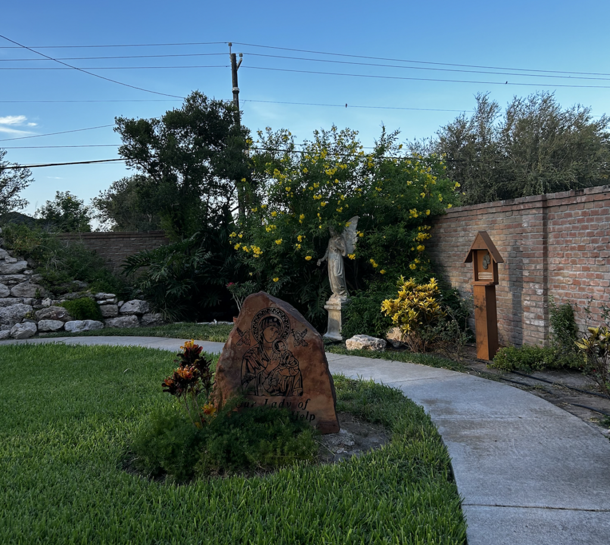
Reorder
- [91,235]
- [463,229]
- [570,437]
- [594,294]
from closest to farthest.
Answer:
[570,437] → [594,294] → [463,229] → [91,235]

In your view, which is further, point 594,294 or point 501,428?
point 594,294

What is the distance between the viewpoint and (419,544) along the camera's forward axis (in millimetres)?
2527

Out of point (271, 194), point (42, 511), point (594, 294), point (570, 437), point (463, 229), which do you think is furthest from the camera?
point (271, 194)

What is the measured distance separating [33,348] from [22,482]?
5.71 meters

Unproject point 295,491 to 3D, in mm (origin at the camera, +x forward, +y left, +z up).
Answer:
(3119, 59, -1317)

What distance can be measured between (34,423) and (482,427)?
153 inches

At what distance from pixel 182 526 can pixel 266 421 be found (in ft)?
4.27

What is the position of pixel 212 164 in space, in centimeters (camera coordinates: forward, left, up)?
(1433, 254, 297)

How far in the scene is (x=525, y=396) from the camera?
5172mm

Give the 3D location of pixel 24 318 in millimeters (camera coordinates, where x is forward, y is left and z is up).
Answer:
(11039, 5979, -970)

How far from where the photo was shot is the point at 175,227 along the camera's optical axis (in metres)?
14.5

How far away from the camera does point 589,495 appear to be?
308 cm

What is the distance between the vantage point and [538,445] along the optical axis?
3867 mm

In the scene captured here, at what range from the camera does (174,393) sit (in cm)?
378

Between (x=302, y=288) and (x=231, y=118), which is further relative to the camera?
(x=231, y=118)

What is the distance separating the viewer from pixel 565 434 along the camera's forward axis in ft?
13.3

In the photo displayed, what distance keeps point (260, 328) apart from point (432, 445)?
5.28 feet

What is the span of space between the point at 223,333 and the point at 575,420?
657 cm

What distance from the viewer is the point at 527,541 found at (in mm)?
2621

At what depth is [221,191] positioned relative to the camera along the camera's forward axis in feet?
48.7

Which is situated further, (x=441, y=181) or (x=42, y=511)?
(x=441, y=181)

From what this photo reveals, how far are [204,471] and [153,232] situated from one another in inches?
469
